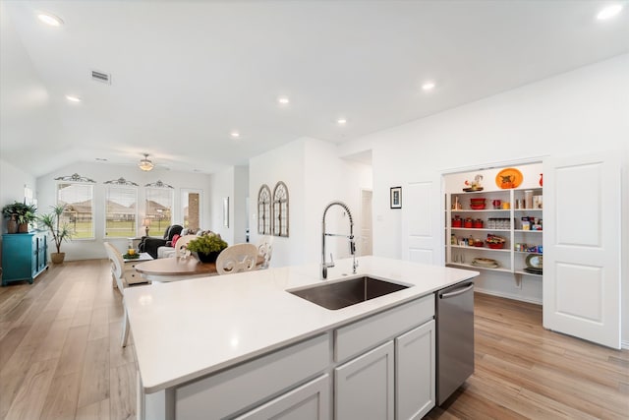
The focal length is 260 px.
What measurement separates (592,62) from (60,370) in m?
5.86

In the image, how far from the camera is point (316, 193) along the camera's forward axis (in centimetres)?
531

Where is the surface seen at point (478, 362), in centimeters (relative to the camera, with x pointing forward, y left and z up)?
(234, -146, -135)

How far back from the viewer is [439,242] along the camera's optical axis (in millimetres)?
3949

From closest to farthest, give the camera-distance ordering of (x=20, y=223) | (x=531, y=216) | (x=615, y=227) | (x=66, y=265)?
(x=615, y=227) < (x=531, y=216) < (x=20, y=223) < (x=66, y=265)

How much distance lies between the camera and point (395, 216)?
4.63 m

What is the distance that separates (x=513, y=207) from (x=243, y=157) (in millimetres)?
5955

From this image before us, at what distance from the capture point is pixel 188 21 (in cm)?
212

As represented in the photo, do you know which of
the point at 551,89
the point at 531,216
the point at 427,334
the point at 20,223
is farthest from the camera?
the point at 20,223

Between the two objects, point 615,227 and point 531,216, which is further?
point 531,216

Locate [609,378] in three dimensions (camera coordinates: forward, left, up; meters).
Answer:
(2.12, -2.38, -1.35)

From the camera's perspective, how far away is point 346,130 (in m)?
4.87

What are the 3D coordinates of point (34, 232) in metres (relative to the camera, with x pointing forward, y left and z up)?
(5.51, 5.86, -0.47)

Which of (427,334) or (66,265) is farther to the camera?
(66,265)

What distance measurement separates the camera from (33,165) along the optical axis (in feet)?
19.2

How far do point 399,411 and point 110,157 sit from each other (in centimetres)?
875

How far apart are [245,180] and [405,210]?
218 inches

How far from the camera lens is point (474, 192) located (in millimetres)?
4605

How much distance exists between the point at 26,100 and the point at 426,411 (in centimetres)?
527

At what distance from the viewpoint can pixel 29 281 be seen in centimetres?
494

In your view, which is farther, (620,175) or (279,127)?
(279,127)

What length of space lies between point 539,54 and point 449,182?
9.00ft

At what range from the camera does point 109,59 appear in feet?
8.61
